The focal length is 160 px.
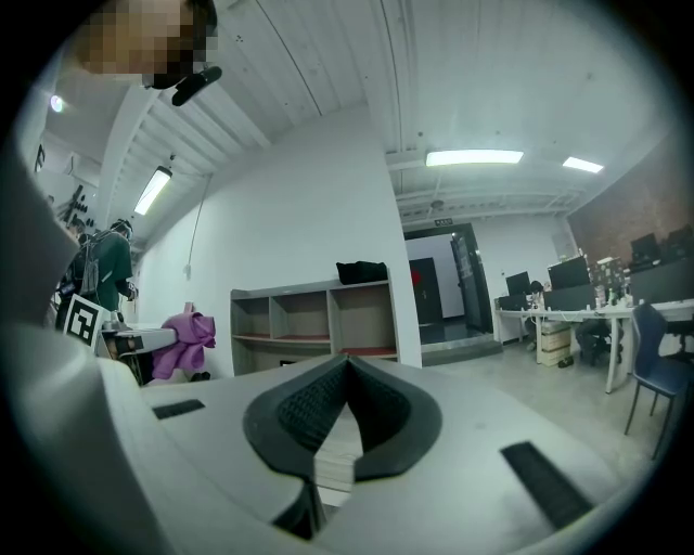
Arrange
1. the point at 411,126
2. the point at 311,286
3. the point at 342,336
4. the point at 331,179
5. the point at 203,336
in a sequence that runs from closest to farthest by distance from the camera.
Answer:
1. the point at 203,336
2. the point at 342,336
3. the point at 311,286
4. the point at 331,179
5. the point at 411,126

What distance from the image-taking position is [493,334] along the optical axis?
8.086 feet

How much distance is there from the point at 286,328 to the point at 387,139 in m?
2.092

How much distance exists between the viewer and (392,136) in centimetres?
146.4

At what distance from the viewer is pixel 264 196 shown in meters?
1.105

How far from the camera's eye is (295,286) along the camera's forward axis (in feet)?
2.820

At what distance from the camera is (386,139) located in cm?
150.7

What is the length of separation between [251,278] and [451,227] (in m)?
3.961

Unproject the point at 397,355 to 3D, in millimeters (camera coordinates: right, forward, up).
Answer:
(187, 554, -307)

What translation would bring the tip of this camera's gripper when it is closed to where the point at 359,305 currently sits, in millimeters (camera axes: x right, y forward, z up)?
(65, 643, -99)

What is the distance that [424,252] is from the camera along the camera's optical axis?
149.89 inches

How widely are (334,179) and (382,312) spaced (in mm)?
837

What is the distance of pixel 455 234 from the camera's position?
3438mm

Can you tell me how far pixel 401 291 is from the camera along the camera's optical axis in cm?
70.8

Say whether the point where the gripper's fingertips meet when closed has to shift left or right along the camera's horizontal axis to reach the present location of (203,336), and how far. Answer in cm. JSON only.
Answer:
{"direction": "left", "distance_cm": 23.6}

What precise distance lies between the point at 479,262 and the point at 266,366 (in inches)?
156.52

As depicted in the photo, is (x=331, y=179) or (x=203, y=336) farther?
(x=331, y=179)

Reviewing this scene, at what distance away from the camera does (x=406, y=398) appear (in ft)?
0.182

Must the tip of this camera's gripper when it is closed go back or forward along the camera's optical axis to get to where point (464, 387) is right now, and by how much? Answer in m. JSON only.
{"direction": "back", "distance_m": 0.051}

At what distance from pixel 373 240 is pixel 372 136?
2.699ft

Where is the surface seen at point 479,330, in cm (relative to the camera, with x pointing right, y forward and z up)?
(285.2, 282.1, -123.5)

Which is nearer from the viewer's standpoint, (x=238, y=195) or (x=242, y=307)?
(x=242, y=307)

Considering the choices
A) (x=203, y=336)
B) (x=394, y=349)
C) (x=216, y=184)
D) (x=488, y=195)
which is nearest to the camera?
(x=203, y=336)

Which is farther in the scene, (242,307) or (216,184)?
(216,184)

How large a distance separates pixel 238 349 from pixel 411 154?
248.5 cm

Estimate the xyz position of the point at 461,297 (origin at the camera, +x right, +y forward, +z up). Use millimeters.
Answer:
(2763, 3442, -602)

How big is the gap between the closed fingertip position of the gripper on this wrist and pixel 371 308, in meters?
0.646
